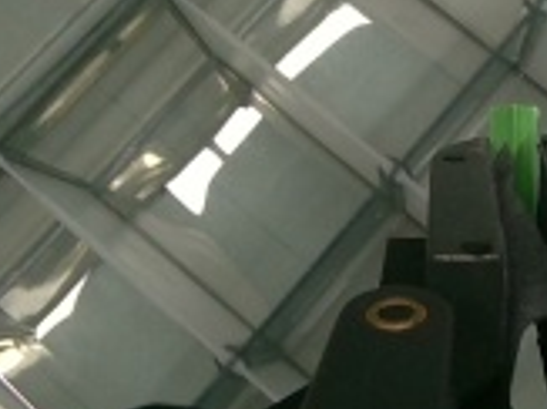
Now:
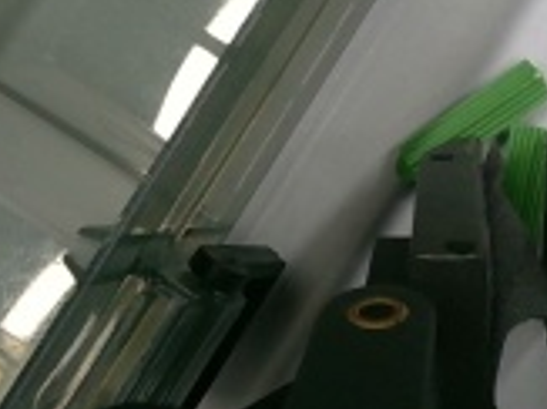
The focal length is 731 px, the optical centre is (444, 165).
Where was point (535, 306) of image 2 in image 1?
on the gripper
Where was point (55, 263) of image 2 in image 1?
out of view
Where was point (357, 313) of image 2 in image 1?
on the gripper
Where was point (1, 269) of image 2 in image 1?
out of view
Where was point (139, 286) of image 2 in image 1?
on the gripper
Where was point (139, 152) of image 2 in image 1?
out of view
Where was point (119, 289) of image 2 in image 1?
on the gripper
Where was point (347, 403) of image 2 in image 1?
on the gripper
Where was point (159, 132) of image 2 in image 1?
out of view
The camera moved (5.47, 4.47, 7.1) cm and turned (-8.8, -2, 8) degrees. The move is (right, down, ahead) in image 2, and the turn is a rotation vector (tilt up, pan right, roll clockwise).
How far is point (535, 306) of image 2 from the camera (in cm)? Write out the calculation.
Match in image 1: it moves with the camera, so can't triangulate
Depth by eye: about 8.4 cm
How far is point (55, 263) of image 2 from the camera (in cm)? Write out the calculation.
Match in image 1: out of view, so can't triangulate
Depth by eye: about 11.1 cm
